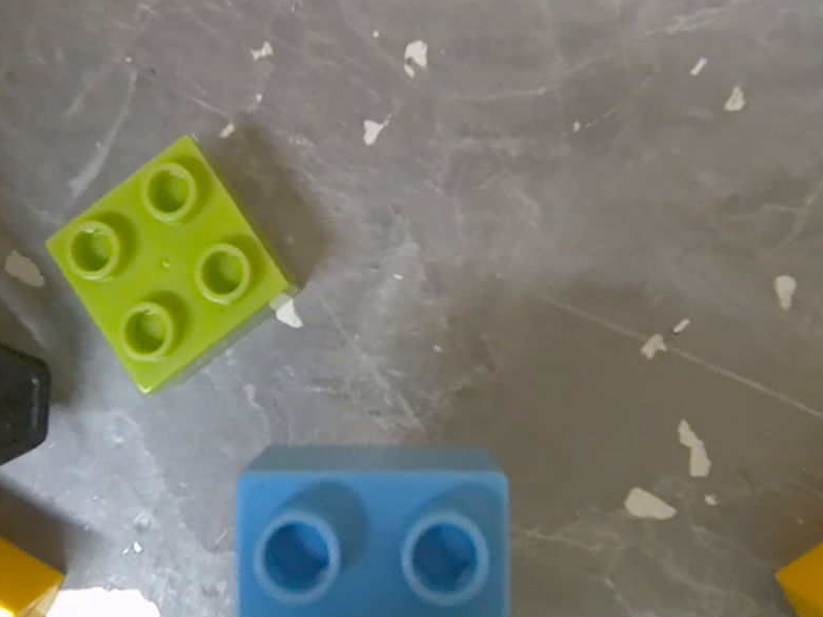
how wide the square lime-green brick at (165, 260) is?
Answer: 3.2 cm
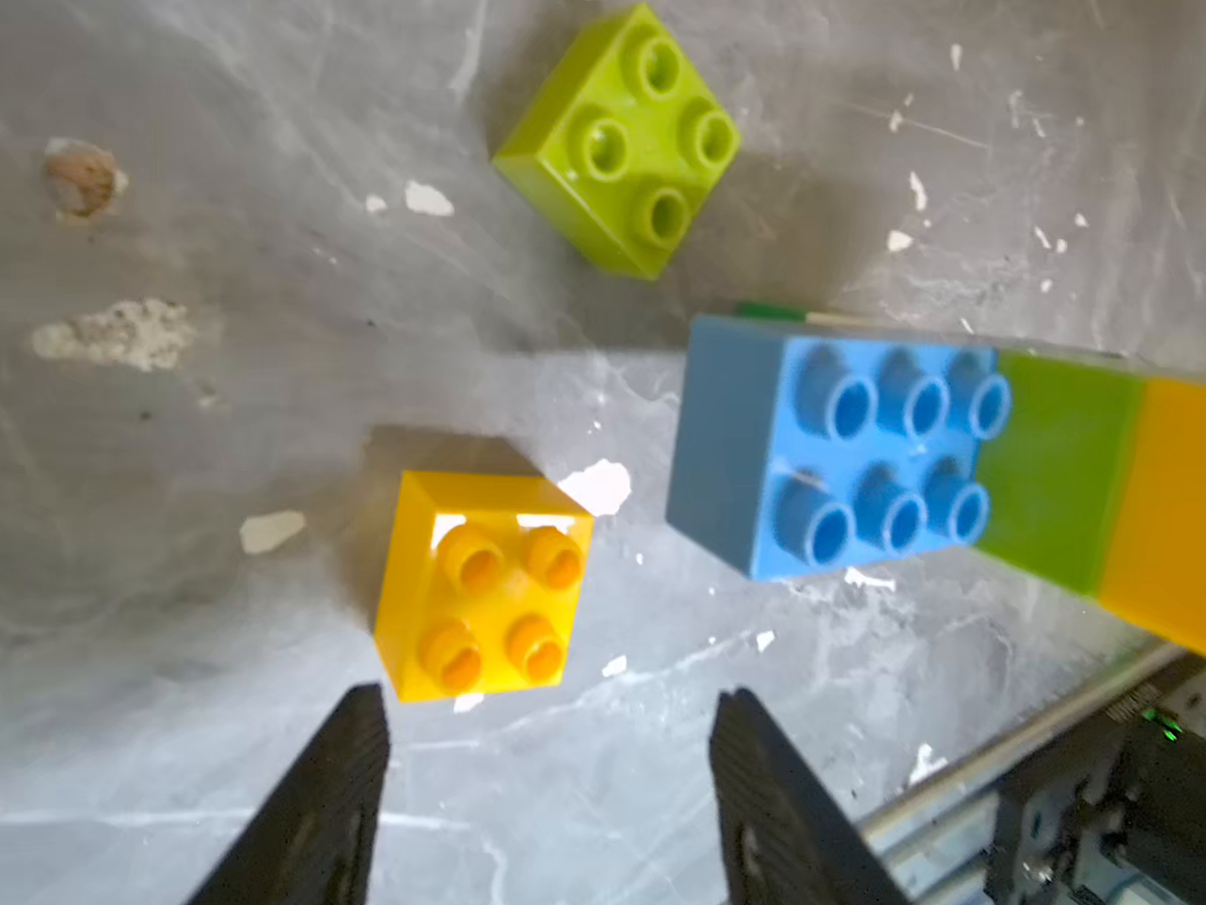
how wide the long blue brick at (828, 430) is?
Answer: 3.0 cm
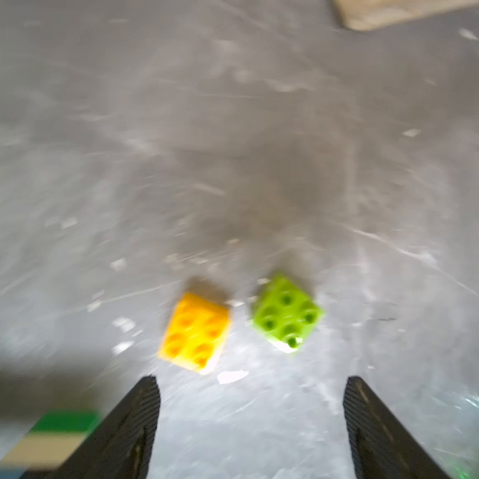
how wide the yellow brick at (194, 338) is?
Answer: 3.3 cm
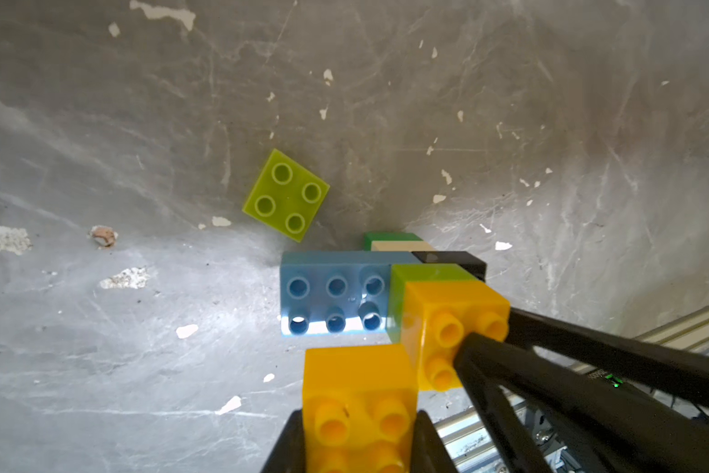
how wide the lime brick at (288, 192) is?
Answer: 3.1 cm
